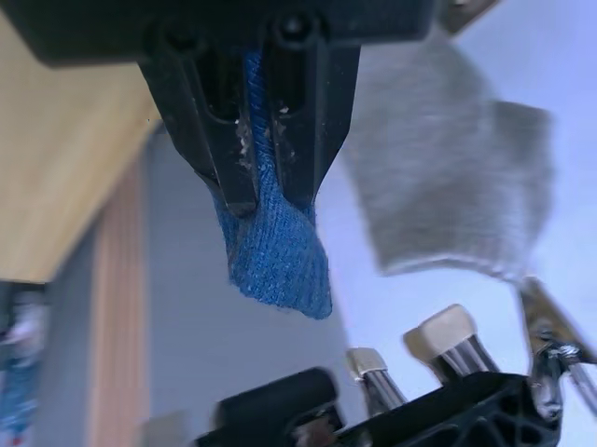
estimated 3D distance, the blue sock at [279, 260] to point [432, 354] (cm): 6.9
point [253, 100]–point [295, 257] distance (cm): 4.1
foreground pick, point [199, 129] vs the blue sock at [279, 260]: point [199, 129]
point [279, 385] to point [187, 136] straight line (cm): 7.1
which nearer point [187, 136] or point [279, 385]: point [187, 136]
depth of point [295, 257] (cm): 9.2
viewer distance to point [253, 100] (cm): 6.7
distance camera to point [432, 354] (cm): 12.1
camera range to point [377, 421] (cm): 9.6
